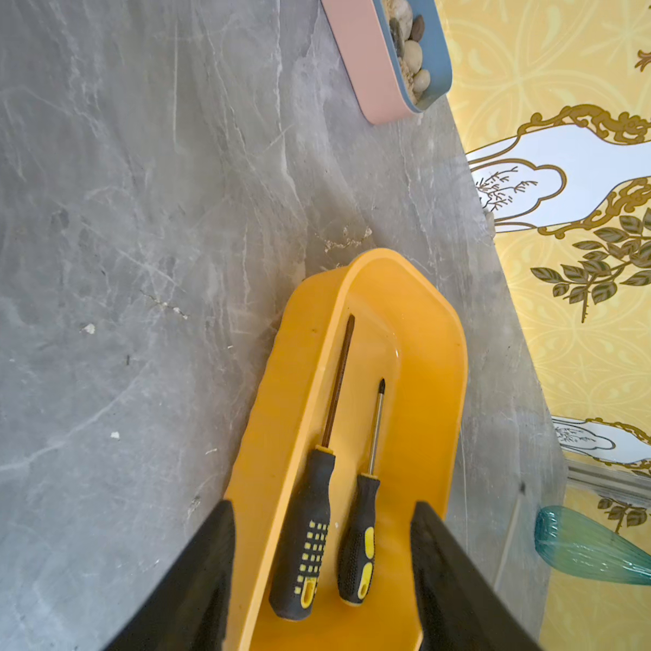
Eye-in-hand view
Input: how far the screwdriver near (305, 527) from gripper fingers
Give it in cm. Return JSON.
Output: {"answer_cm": 16.5}
